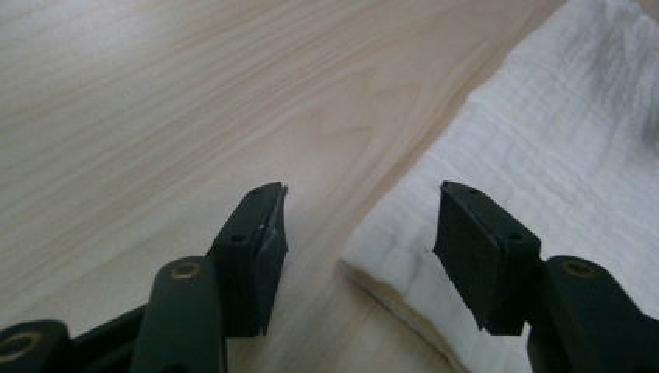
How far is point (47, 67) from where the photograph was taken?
0.422 feet

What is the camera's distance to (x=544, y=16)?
230 millimetres

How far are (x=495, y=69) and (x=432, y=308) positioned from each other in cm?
14.5

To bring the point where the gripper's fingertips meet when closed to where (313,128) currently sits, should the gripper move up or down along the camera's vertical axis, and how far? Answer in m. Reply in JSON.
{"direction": "up", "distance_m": 0.032}

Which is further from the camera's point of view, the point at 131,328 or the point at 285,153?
the point at 285,153

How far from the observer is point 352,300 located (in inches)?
4.61

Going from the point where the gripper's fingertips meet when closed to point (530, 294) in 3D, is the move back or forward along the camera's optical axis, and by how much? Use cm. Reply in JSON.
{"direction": "back", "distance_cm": 4.3}

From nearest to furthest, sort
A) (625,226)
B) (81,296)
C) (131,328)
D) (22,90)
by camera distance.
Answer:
(131,328) < (81,296) < (22,90) < (625,226)

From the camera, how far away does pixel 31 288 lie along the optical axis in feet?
0.32

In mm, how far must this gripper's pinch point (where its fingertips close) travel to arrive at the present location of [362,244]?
16

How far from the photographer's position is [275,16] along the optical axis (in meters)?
0.17

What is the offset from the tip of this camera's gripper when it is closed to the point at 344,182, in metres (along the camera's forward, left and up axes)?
(0.023, 0.004, 0.009)

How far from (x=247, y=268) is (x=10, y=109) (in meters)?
0.12

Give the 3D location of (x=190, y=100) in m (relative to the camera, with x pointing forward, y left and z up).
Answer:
(0.136, 0.057, 0.035)

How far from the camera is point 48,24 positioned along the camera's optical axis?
137 mm

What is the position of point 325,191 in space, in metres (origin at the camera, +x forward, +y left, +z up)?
(0.132, 0.002, -0.002)

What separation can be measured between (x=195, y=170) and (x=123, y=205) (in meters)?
0.03

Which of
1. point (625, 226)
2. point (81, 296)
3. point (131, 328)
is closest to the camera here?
point (131, 328)

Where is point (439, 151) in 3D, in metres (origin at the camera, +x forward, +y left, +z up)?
(0.144, -0.047, 0.015)

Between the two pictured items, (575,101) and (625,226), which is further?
(575,101)

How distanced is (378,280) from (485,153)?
79mm

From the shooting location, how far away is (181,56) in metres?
0.14

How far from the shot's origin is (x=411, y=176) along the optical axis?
0.14 m

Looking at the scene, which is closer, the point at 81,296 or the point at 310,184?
the point at 81,296

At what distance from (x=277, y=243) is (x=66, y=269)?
2.69 inches

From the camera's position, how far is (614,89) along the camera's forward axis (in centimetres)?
19.6

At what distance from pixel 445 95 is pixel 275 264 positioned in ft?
0.43
